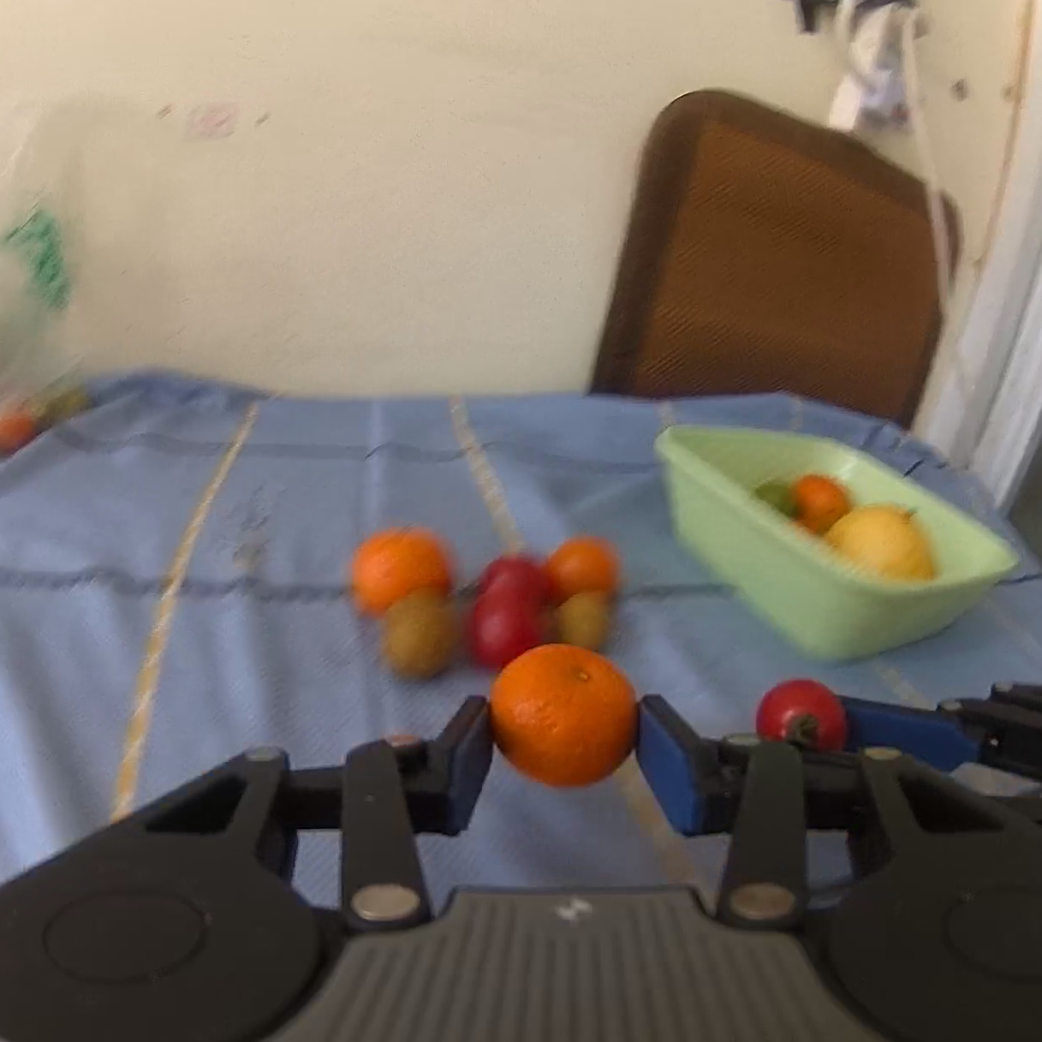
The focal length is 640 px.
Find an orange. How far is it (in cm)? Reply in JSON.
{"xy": [564, 710], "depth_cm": 14.1}
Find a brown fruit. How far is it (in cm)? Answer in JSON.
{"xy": [421, 622], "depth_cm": 21.4}
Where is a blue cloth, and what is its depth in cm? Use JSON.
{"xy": [36, 702], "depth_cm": 15.4}
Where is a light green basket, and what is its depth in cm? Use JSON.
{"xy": [836, 610], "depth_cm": 26.1}
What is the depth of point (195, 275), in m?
0.38
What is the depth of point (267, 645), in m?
0.22
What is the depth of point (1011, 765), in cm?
16.3
